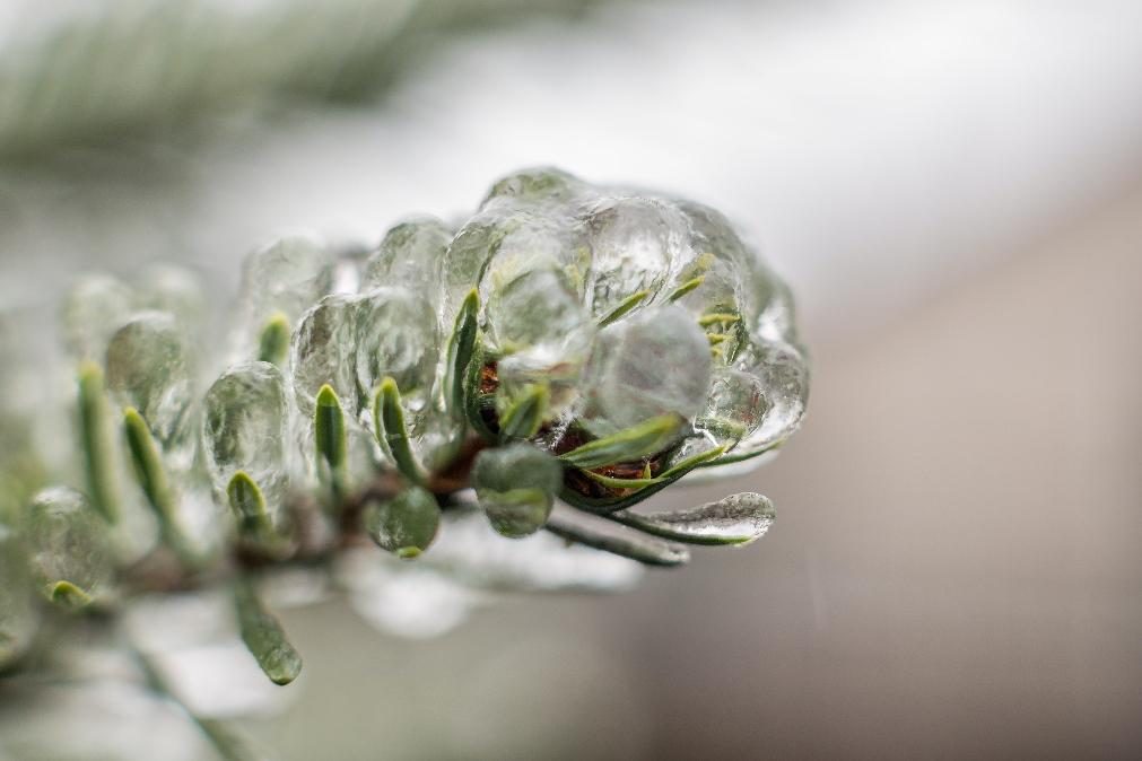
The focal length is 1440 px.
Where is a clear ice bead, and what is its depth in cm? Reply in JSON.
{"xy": [247, 429], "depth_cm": 9.4}
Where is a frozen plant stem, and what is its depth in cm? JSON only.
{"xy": [417, 409], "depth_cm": 9.6}
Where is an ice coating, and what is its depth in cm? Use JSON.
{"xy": [633, 276], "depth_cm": 9.4}
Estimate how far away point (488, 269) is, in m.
0.091
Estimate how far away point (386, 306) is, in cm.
9.1
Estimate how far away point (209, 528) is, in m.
0.119
